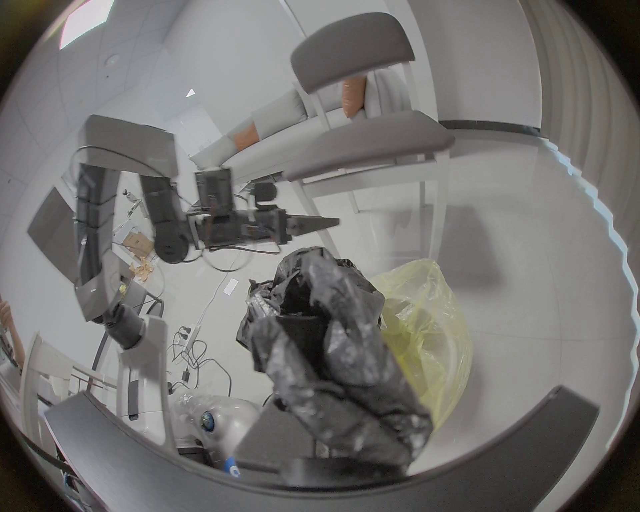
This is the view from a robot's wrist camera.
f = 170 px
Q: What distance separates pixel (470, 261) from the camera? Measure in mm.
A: ~483mm.
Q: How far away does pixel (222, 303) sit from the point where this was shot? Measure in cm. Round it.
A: ~88cm.
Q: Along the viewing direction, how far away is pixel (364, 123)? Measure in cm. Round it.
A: ~44cm.
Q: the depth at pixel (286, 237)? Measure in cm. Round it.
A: ~24cm.
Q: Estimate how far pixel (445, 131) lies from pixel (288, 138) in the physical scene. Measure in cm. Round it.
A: ~129cm.
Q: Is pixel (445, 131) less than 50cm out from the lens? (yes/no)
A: Yes.
